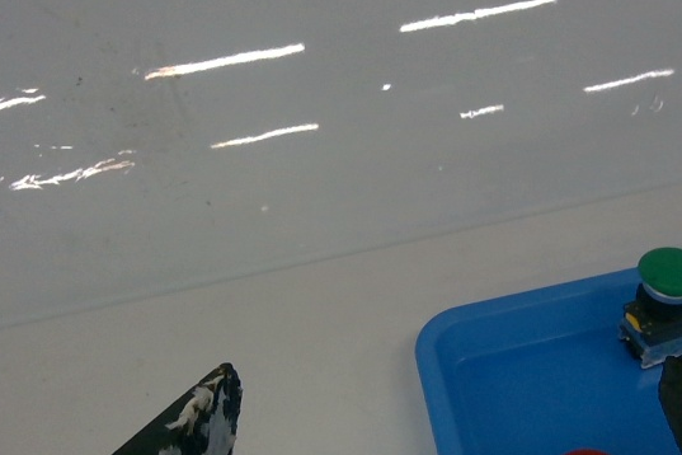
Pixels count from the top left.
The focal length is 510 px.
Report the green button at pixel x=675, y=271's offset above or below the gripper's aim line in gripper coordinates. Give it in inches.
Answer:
3.3 down
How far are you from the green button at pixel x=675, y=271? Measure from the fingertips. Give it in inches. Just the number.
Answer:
9.5
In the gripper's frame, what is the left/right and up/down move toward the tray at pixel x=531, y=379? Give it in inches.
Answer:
2.9 right, 6.7 down
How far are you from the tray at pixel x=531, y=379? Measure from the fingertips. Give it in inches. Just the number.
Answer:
10.0
